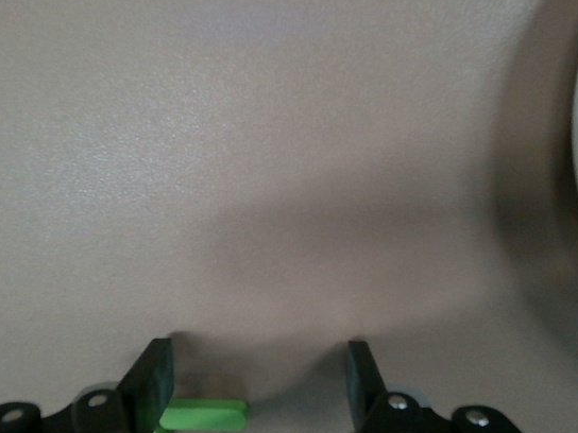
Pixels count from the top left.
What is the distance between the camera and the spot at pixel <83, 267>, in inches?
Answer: 6
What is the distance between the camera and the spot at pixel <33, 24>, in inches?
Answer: 6
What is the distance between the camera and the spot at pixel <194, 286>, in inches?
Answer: 6
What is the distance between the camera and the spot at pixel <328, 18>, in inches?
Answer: 6
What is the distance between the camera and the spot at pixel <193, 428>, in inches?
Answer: 6
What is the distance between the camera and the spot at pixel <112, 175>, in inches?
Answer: 6
